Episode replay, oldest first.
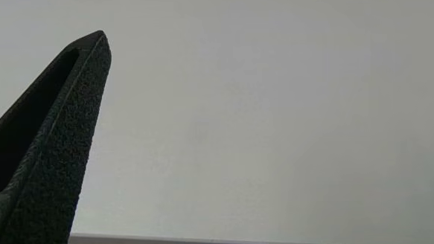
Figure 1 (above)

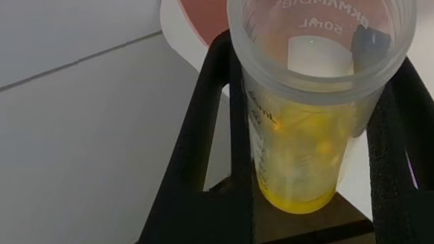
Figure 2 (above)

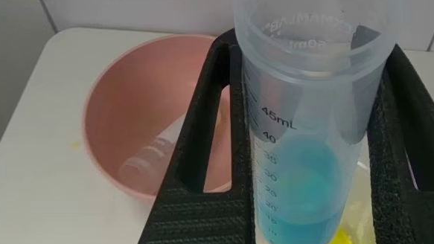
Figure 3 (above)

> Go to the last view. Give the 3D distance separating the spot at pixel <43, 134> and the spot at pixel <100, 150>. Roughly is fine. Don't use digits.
eleven centimetres
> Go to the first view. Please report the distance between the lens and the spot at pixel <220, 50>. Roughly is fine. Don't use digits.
thirty-one centimetres
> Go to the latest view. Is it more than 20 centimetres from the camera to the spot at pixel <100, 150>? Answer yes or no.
yes
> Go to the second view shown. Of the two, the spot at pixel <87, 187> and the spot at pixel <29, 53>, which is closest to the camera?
the spot at pixel <29, 53>
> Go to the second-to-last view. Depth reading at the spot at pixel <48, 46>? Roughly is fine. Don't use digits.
thirty-six centimetres
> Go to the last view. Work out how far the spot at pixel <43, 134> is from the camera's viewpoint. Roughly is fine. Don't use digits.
forty-six centimetres
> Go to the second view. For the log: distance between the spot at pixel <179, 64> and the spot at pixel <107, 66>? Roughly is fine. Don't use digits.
ten centimetres
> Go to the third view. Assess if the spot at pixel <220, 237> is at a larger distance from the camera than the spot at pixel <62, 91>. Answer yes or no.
no
